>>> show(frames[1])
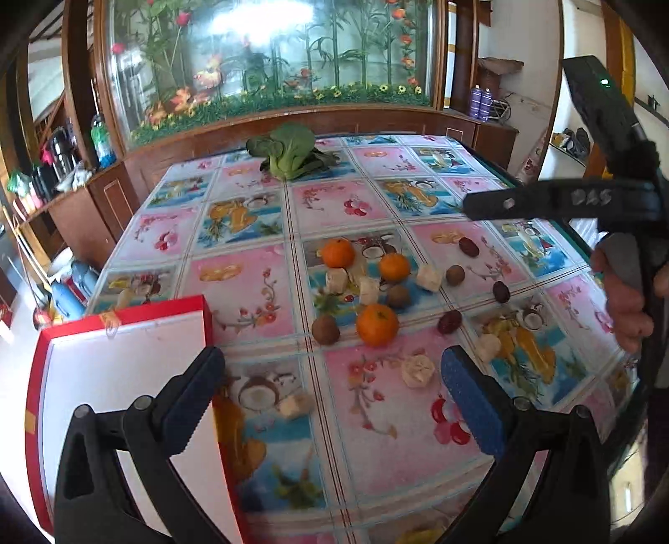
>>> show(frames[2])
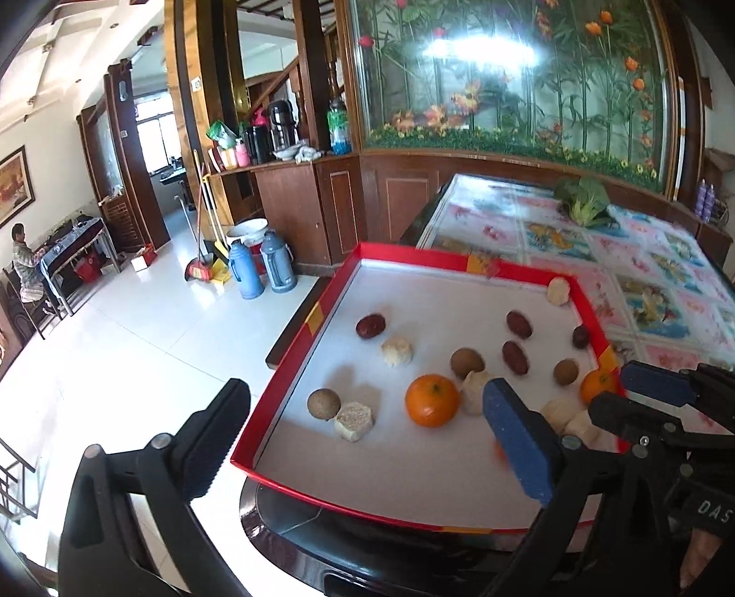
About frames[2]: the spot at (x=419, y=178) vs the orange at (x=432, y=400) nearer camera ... the orange at (x=432, y=400)
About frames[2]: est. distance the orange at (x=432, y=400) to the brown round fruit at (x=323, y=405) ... 72 millimetres
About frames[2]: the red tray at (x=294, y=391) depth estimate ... 201 millimetres
